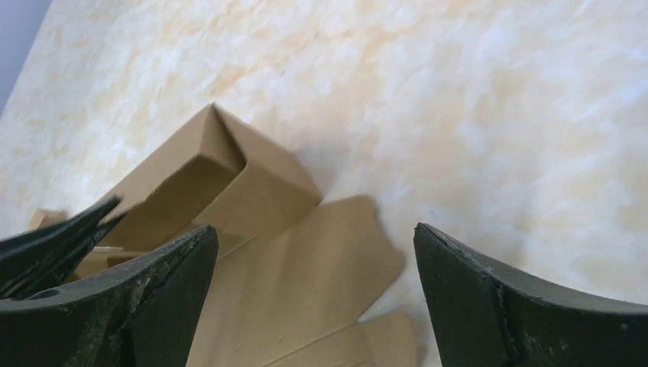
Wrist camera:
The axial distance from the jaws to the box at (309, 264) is 0.033 metres.
